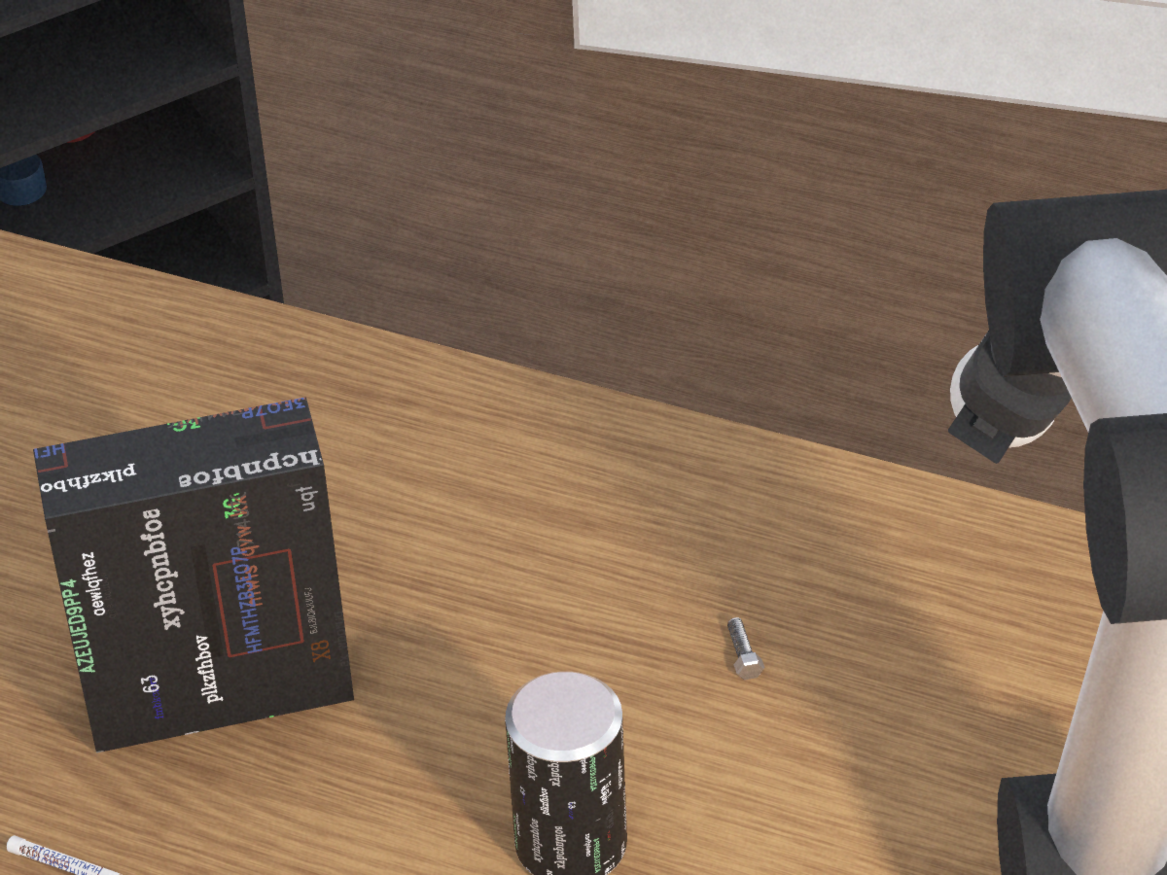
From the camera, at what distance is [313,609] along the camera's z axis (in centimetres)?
189.4

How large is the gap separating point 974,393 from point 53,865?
0.605m

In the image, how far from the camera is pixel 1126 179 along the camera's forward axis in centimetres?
342.1

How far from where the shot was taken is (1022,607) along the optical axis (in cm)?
199.6

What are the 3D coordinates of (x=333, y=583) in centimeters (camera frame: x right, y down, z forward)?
(-14.8, 8.7, 188.3)

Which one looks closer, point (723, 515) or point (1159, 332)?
point (1159, 332)

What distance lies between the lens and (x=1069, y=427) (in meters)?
3.156

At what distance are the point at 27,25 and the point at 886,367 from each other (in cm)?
95.5

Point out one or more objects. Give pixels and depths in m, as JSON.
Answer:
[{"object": "box", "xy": [197, 573], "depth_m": 1.849}]

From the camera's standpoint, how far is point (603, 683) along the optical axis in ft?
5.918

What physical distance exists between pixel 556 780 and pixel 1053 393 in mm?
353

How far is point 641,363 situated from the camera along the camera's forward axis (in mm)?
3242

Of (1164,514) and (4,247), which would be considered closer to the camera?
(1164,514)

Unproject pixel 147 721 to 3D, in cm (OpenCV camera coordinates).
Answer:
(-26.4, 17.2, 192.7)

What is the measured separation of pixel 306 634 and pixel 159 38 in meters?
1.183

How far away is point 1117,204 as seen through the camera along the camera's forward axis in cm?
164.3

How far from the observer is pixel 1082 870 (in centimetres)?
167.6
